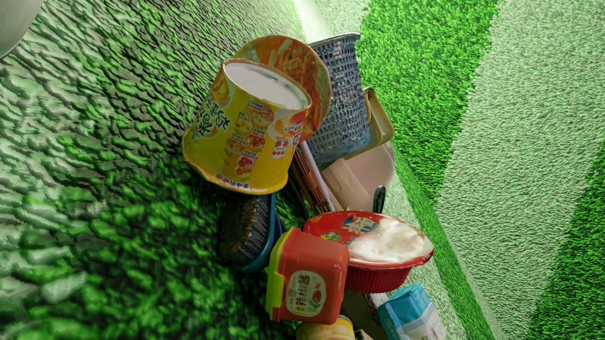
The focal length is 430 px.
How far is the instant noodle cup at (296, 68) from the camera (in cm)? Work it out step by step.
Endpoints: (247, 43), (317, 130)
True size ≈ 16.2 cm
Size in pixels = sqrt((317 - 247)^2 + (130 - 43)^2) = 112 px
Distance from the camera = focal length * true size / size in pixels = 430 * 16.2 / 112 = 62.2 cm
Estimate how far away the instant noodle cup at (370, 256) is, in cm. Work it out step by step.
Endpoints: (303, 231), (423, 232)
True size ≈ 18.1 cm
Size in pixels = sqrt((423 - 303)^2 + (232 - 231)^2) = 120 px
Distance from the camera = focal length * true size / size in pixels = 430 * 18.1 / 120 = 64.9 cm
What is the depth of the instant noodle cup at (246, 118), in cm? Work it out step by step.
Endpoints: (265, 64), (225, 188)
True size ≈ 15.1 cm
Size in pixels = sqrt((265 - 225)^2 + (188 - 64)^2) = 130 px
Distance from the camera = focal length * true size / size in pixels = 430 * 15.1 / 130 = 49.9 cm
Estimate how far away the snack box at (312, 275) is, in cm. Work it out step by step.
Endpoints: (300, 228), (300, 321)
True size ≈ 10.2 cm
Size in pixels = 321 - 228 = 93 px
Distance from the camera = focal length * true size / size in pixels = 430 * 10.2 / 93 = 47.2 cm
